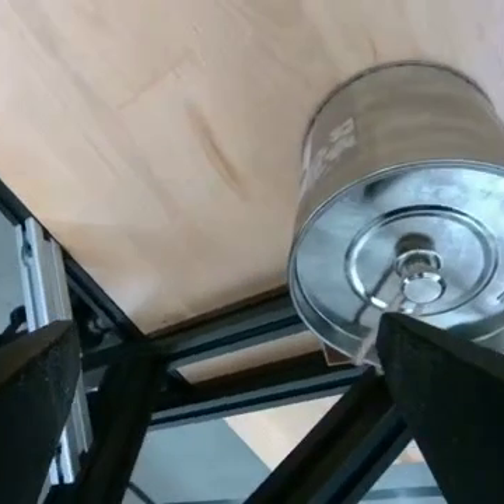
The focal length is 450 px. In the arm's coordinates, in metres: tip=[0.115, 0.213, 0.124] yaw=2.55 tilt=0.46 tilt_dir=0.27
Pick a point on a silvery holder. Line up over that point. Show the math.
Silvery holder: pixel (423, 280)
Where the gripper would land: (297, 123)
Gap right in the image: about 0.047 m
Gap up in the image: about -0.002 m
Image right, in the arm's axes = (cos(yaw), sin(yaw)) = (cos(2.55), sin(2.55)) = (-0.830, 0.558)
Image up, in the arm's axes = (-sin(yaw), cos(yaw)) = (-0.558, -0.830)
Move = gap right * image right + gap up * image up = 0.047 * (-0.830, 0.558) + (-0.002) * (-0.558, -0.830) = (-0.038, 0.028) m
Goal = tip + move = (0.115, 0.213) + (-0.038, 0.028) = (0.077, 0.241) m
Distance to move = sqrt((-0.038)^2 + 0.028^2) = 0.047 m
Lined up to begin with (within 0.02 m)? 0.047 >= 0.02, so no
